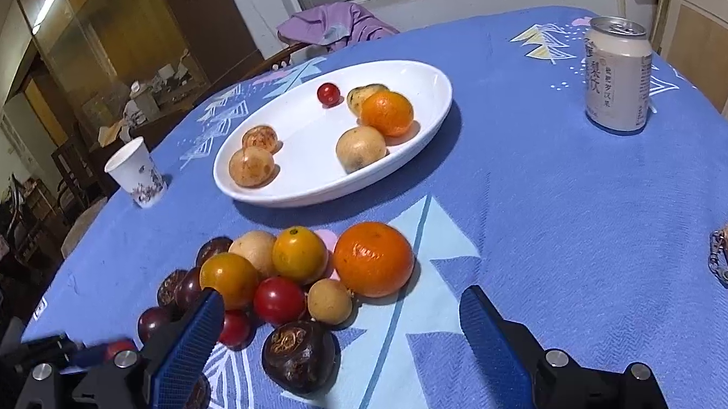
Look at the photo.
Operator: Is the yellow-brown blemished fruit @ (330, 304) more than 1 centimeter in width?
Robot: yes
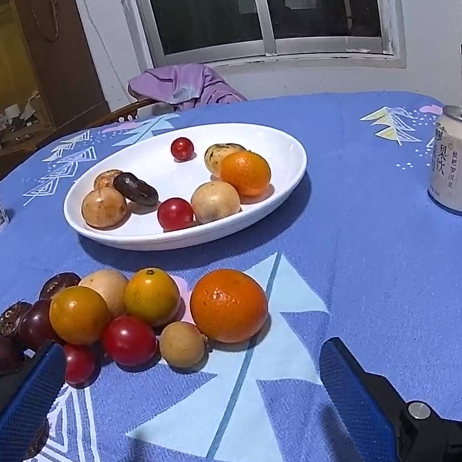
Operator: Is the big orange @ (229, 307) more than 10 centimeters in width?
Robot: no
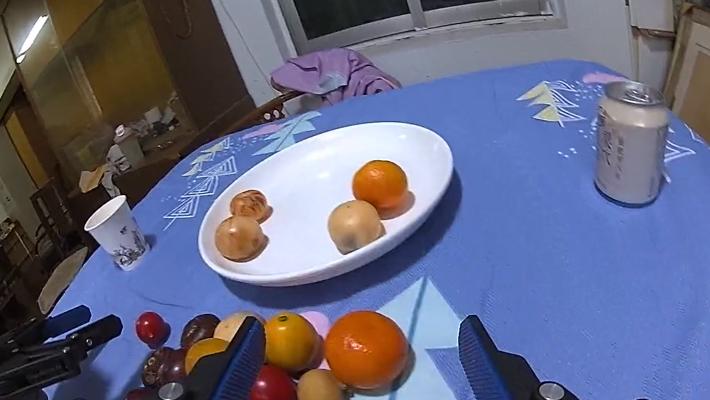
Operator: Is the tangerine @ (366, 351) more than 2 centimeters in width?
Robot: yes
